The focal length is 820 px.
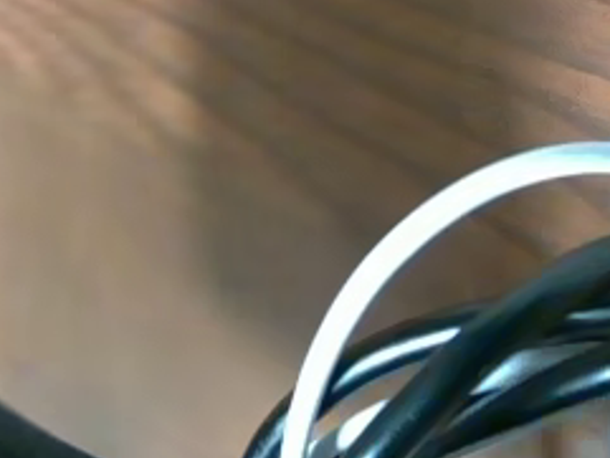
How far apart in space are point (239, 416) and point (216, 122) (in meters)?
0.085

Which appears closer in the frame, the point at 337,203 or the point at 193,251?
the point at 337,203

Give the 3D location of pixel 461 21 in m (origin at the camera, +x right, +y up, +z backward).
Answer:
(0.033, 0.044, -0.178)

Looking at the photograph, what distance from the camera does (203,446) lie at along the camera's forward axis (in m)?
0.241

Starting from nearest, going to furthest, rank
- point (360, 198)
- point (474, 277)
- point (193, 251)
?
1. point (474, 277)
2. point (360, 198)
3. point (193, 251)

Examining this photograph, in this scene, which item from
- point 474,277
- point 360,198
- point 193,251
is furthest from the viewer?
point 193,251

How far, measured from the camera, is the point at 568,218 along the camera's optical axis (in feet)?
0.517

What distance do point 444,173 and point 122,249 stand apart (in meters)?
0.136

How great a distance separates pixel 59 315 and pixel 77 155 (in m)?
0.061

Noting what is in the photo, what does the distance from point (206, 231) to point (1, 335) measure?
0.156m

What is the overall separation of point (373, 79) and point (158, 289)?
106 mm

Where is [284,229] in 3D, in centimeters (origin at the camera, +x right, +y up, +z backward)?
(-0.5, 0.0, -21.8)

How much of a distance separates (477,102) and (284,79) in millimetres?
63

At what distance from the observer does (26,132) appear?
13.22 inches

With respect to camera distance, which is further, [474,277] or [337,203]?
[337,203]

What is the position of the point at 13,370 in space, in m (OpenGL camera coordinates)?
(-0.123, -0.060, -0.342)

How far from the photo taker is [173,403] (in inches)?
10.02

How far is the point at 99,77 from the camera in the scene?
29.2cm

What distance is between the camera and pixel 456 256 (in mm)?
176

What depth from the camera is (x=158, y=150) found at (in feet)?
0.864

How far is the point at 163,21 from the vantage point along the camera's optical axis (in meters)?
0.262

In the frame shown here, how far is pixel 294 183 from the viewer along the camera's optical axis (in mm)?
215

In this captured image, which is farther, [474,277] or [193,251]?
[193,251]
